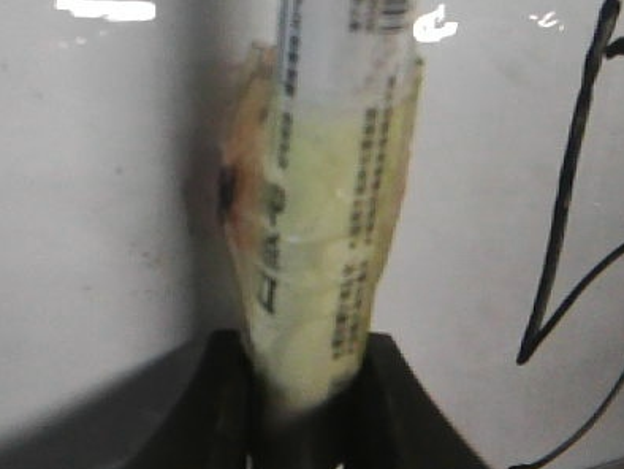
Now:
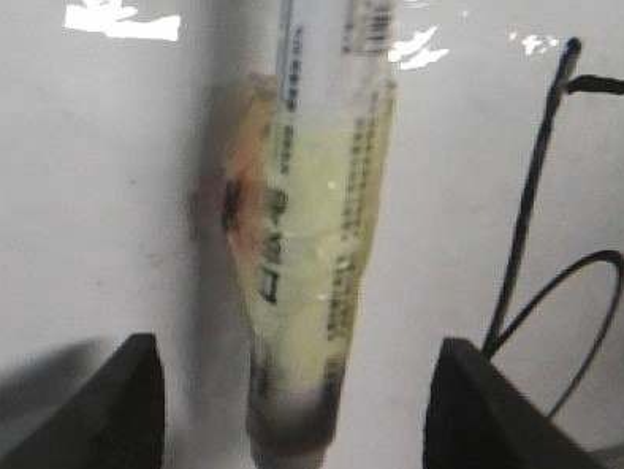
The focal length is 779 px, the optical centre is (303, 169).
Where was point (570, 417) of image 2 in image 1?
[621, 412]
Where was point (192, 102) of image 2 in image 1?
[183, 78]
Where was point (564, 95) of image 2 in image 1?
[603, 60]
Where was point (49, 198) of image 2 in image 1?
[24, 194]
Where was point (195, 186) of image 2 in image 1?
[192, 174]
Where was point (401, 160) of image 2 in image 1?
[423, 138]
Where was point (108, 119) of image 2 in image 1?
[87, 100]
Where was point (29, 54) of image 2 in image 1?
out of view
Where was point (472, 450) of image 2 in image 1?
on the gripper
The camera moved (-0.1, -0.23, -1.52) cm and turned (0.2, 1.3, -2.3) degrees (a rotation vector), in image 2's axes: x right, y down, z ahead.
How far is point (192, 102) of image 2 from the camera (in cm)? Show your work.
Match in image 1: (183, 78)
Lens distortion: small
Without the rotation = (183, 78) rotated by (-0.2, -1.3, 2.3) degrees = (169, 75)
Parallax in y = 75 - 102 = -27 px
Pixels from centre = 75 - 169 = -94 px
Depth = (focal length * move down - pixels from centre * move ahead) / parallax = (779 * (-0.23) - (-94) * (-1.52)) / (-27) = (-179.17 - 142.88) / (-27) = -322.05 / (-27) = 11.9 cm
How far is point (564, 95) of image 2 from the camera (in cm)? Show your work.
Match in image 1: (603, 60)
Lens distortion: small
Without the rotation = (603, 60) rotated by (-0.2, -1.3, 2.3) degrees = (587, 75)
Parallax in x = 587 - 564 = 23 px
Pixels from centre = 587 - 303 = 284 px
Depth = (focal length * move right - pixels from centre * move ahead) / parallax = (779 * (-0.1) - 284 * (-1.52)) / 23 = (-77.9 - (-431.68)) / 23 = 353.78 / 23 = 15.4 cm
